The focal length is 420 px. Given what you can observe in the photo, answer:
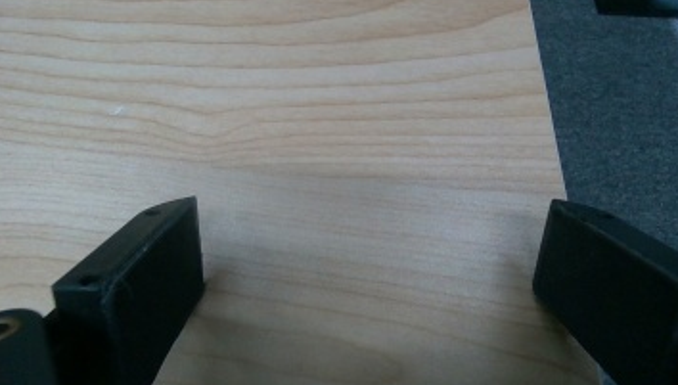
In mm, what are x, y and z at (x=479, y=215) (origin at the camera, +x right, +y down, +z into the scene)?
(37, 6, 110)

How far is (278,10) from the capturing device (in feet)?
0.49

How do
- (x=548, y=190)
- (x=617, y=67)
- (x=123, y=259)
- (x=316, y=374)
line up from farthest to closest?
(x=617, y=67) > (x=548, y=190) > (x=316, y=374) > (x=123, y=259)

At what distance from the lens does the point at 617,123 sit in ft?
2.95

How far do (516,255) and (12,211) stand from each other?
13.2 cm

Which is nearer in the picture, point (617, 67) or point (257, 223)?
point (257, 223)

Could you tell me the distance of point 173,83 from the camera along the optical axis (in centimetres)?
13.1

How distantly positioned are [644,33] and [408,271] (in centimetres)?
124.5

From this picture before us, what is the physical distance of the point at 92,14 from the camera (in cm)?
14.7

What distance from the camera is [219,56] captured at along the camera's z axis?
137 millimetres

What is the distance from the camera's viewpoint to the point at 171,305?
0.248 feet

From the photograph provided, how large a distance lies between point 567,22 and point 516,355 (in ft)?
3.89

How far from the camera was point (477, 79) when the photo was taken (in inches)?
5.25

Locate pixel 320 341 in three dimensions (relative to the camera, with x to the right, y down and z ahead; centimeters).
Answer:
(-0.4, 3.4, 9.4)

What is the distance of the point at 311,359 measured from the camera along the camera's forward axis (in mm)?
92

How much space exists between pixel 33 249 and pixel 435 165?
10.8cm

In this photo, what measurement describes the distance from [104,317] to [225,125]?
0.07 meters

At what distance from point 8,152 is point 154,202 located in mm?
49

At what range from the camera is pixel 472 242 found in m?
0.11

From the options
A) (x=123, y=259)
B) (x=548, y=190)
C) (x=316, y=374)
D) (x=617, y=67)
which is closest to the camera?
(x=123, y=259)

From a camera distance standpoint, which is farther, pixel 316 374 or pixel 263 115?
pixel 263 115

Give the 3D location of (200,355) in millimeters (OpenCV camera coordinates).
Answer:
(-31, 37, 92)

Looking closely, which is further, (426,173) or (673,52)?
(673,52)
